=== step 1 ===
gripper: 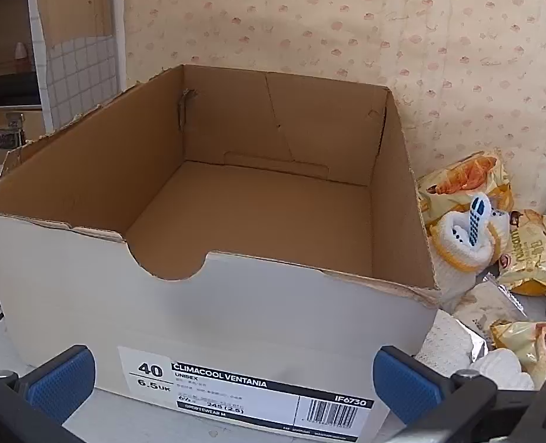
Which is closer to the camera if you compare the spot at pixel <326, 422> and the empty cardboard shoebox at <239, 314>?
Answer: The empty cardboard shoebox at <239, 314>.
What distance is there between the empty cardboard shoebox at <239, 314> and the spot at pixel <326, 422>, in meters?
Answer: Close to 0.082 metres.
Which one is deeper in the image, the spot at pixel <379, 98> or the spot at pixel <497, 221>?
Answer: I'd go with the spot at pixel <379, 98>.
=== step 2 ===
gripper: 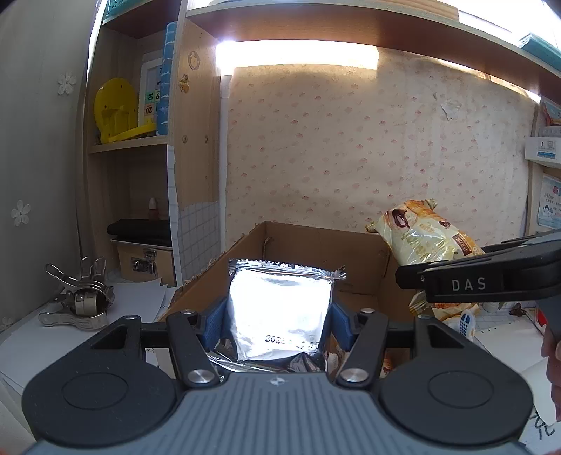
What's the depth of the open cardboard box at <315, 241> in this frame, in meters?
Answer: Looks like 0.430 metres.
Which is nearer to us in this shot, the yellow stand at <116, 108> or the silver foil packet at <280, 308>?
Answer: That's the silver foil packet.
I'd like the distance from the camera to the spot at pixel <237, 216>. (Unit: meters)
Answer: The depth is 0.455 metres.
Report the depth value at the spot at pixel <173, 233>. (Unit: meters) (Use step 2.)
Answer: Its depth is about 0.342 metres.
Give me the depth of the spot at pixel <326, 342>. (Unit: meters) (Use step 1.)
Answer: 0.177 metres.
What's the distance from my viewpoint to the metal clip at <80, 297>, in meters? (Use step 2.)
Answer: I'd estimate 0.293 metres.
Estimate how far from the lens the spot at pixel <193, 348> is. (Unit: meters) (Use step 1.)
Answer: Roughly 0.195 metres.
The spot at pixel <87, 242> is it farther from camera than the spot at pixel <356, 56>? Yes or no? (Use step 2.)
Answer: Yes.
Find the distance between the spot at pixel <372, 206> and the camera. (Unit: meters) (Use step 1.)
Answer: 0.421 metres or so.
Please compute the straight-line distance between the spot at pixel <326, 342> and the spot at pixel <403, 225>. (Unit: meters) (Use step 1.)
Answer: Roughly 0.100 metres in a straight line.
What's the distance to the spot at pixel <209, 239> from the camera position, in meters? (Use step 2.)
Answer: The spot at pixel <209, 239> sits about 0.438 metres away.
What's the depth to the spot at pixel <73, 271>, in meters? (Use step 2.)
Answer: It's roughly 0.355 metres from the lens.
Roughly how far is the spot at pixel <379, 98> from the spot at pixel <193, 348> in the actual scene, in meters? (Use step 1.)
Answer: 0.327 metres or so.
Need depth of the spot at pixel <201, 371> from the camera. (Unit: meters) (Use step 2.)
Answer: Roughly 0.062 metres.
